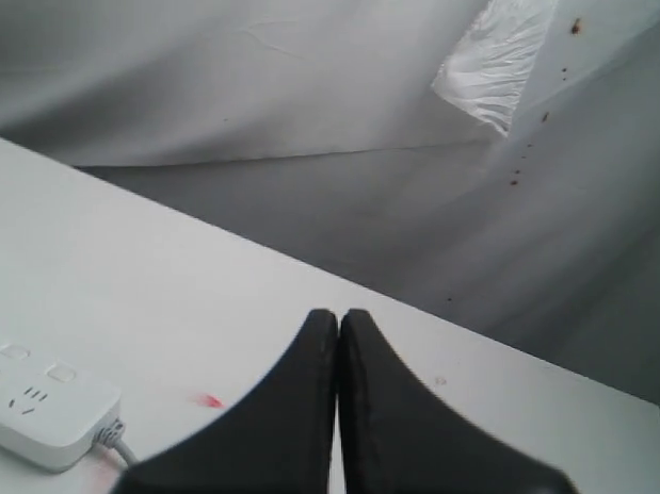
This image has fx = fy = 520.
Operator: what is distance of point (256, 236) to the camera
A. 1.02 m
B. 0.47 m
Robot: A. 1.02 m
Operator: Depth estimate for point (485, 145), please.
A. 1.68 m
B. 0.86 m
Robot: B. 0.86 m
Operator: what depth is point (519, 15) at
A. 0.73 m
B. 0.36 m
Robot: A. 0.73 m
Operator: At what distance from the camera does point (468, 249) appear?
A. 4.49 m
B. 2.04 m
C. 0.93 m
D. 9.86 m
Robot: C. 0.93 m
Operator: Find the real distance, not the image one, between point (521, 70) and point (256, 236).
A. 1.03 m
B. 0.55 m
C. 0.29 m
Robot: B. 0.55 m
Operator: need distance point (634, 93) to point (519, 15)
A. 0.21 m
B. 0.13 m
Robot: A. 0.21 m
